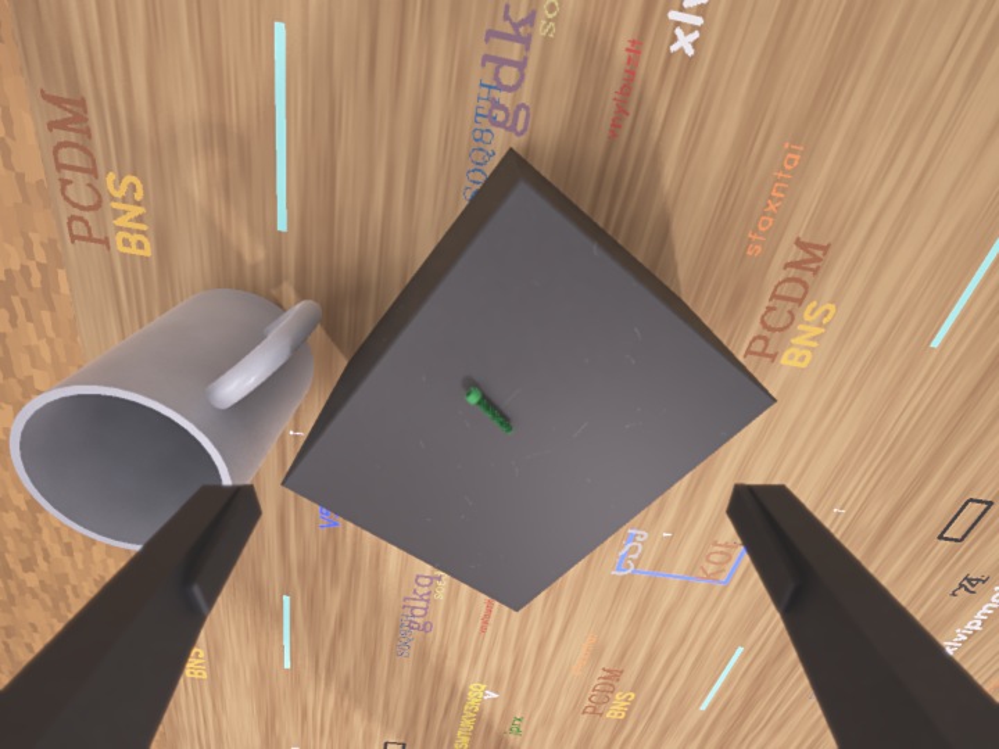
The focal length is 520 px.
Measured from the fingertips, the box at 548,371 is 0.07 m away.
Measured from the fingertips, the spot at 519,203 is 0.08 m away.
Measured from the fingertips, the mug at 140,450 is 0.20 m away.
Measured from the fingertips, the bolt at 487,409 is 0.06 m away.
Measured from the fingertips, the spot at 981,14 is 0.26 m away.
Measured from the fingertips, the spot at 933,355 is 0.28 m away.
